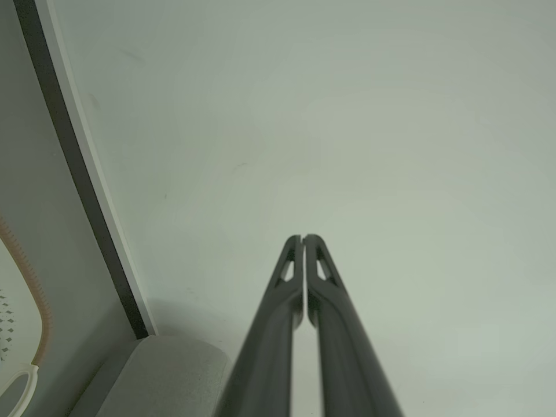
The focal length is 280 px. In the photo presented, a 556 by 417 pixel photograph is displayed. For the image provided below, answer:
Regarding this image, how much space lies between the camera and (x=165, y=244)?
28.09 inches

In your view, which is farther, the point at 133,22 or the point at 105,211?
the point at 105,211

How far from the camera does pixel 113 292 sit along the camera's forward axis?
2.539 feet

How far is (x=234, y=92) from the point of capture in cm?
54.6

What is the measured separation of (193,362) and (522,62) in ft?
2.985

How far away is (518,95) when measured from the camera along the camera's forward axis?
1.641 ft

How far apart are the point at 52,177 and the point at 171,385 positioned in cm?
49.9

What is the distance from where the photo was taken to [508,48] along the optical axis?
471mm

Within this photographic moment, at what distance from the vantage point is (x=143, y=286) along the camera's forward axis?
30.87 inches

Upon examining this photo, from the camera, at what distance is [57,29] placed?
0.517 metres

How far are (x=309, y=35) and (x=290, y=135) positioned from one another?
0.176m

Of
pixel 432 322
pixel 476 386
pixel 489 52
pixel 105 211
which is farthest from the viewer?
pixel 476 386

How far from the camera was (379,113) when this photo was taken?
539 mm

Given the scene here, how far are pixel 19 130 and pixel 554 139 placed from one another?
1.022 m

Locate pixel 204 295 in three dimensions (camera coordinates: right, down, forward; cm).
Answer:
(-20.2, 23.8, 77.9)

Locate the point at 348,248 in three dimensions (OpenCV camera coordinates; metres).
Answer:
(0.172, 0.097, 0.679)

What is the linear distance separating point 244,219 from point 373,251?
32.1 cm

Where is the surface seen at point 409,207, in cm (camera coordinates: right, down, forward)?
(29.6, -0.2, 61.9)

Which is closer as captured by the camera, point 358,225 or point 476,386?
point 358,225

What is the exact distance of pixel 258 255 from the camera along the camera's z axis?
70.7cm

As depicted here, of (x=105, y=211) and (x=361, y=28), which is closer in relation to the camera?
(x=361, y=28)

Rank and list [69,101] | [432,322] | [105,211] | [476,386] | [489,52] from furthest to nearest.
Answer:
[476,386] > [432,322] > [105,211] > [69,101] > [489,52]

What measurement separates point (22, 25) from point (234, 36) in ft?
1.247
